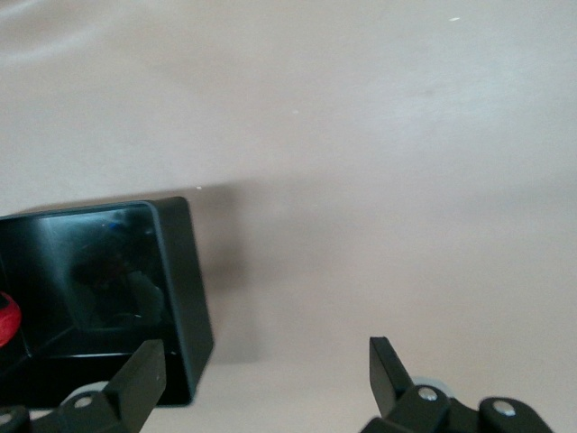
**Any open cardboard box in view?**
No

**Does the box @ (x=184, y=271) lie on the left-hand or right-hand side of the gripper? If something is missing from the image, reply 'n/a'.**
Left

